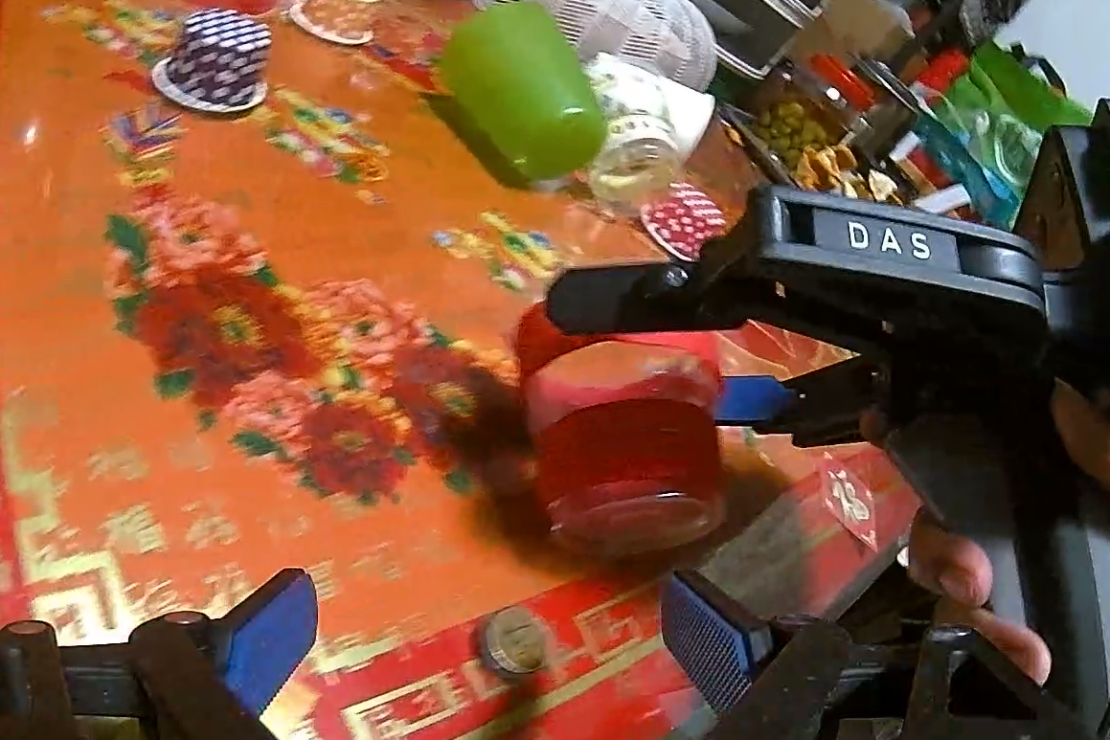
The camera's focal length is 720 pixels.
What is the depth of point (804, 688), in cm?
7.9
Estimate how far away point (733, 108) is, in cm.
70.1
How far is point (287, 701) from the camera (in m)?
0.16
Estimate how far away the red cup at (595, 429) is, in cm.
20.3
